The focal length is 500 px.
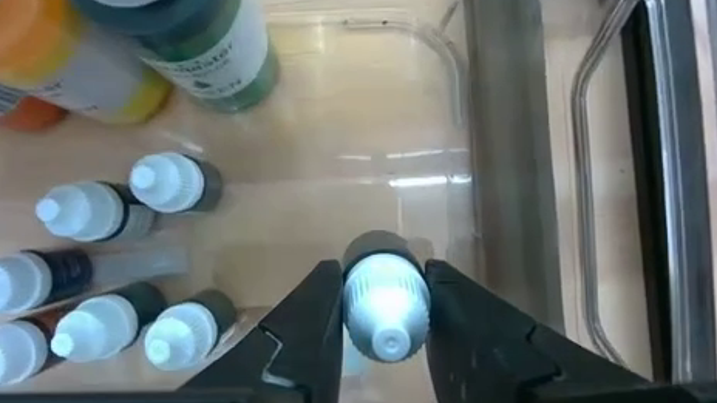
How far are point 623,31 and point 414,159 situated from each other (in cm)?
9.1

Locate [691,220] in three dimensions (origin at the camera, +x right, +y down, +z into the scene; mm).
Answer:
(117, 7, 178)

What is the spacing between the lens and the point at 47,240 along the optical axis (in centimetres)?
18.0

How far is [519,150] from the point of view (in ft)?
0.55

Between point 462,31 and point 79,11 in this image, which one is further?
point 462,31

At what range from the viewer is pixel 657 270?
0.610 feet

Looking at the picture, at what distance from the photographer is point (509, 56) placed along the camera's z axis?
0.17 meters

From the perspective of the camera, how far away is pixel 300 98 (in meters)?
0.18

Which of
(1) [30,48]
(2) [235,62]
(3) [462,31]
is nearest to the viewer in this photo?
(1) [30,48]

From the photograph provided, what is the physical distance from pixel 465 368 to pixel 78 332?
0.341 ft

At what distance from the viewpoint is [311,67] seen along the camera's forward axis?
186mm

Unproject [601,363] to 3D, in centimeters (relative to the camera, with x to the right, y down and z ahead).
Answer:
(3.2, 2.1, 6.6)

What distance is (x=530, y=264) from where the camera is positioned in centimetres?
16.7

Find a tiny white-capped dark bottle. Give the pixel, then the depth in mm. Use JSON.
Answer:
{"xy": [387, 298], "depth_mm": 93}

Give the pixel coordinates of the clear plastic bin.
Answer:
[316,159]

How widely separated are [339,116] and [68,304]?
11.7 cm

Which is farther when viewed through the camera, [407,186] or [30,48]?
[407,186]

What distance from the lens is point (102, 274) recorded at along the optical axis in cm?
17.8

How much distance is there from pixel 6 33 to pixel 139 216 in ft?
0.23
